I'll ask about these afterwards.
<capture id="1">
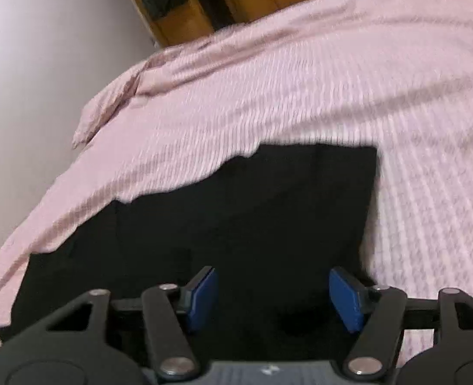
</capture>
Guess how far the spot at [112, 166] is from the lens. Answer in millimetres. 665 mm
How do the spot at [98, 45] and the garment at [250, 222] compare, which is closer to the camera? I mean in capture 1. the garment at [250, 222]
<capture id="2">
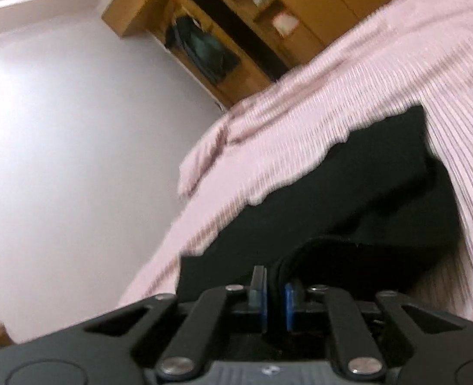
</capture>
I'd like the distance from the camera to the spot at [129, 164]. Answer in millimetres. 2463 mm
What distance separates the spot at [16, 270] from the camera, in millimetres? 1466 mm
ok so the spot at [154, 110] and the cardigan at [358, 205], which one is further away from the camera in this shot the spot at [154, 110]
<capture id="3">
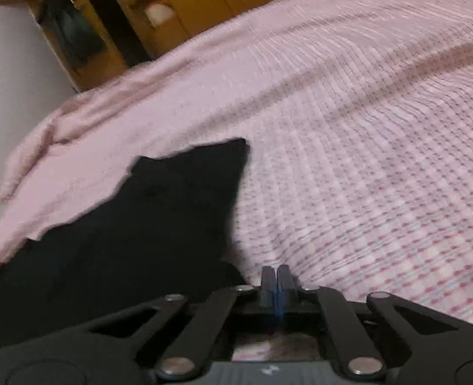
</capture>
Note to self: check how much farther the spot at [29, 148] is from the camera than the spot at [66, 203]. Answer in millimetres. 582 mm
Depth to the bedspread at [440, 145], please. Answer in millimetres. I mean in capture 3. 163 mm
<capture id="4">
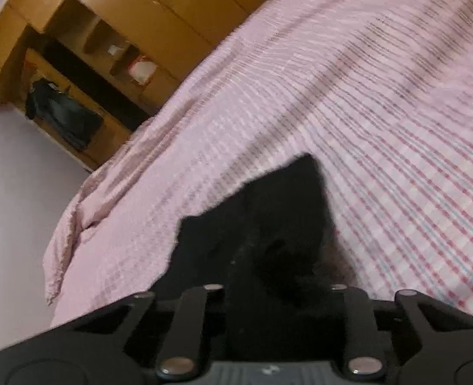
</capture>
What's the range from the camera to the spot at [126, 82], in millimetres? 2993 mm
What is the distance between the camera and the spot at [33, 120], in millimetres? 2987 mm
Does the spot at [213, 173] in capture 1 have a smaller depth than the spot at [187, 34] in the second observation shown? yes
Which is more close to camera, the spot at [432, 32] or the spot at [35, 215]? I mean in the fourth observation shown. the spot at [432, 32]
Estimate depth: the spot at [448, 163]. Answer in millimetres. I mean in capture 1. 218 mm
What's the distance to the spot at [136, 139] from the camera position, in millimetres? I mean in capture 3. 502 mm
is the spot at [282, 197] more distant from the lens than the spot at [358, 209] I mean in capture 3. yes
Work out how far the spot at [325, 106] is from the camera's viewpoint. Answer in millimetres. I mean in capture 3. 268 mm
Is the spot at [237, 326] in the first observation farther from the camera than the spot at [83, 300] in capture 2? no
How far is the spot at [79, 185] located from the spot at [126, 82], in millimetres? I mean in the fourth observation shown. 1145 mm
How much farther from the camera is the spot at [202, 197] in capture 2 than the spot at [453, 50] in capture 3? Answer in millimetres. 930 mm
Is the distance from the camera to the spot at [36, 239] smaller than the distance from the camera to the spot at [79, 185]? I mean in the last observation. yes
